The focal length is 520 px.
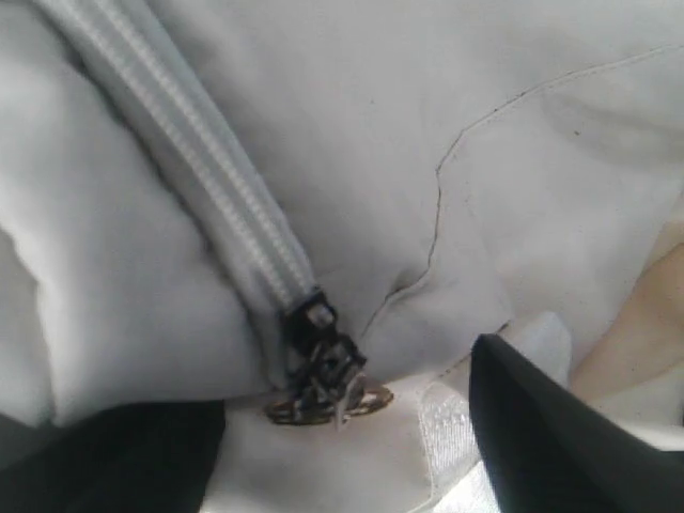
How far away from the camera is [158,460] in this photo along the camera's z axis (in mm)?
81

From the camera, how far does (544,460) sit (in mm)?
81

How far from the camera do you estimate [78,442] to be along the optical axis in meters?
0.075

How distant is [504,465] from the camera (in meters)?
0.098

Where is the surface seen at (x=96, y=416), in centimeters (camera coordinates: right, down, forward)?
(-3.7, 2.8, 8.1)

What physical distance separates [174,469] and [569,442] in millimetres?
62

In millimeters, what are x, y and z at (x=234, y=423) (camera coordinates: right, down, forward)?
(-23, 41, 113)

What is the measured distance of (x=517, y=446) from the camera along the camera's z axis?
0.092 m

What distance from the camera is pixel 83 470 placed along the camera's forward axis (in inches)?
2.67

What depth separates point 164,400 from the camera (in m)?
0.087

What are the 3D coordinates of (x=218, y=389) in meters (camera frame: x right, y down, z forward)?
(-0.022, 0.028, 0.095)

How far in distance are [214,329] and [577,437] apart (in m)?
0.060

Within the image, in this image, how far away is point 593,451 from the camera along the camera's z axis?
7.3 centimetres

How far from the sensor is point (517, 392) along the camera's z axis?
92 millimetres
